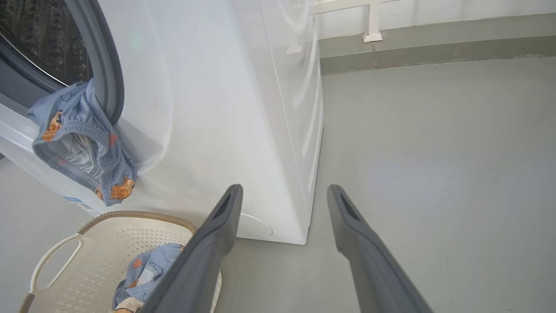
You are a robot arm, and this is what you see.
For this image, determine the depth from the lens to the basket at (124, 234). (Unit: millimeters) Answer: 433 mm
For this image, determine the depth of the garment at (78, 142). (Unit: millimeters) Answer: 278 mm
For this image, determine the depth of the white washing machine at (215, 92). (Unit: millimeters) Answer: 186 mm
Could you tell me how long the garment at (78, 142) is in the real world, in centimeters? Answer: 16.6 cm
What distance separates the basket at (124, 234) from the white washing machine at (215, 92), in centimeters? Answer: 42.5 cm
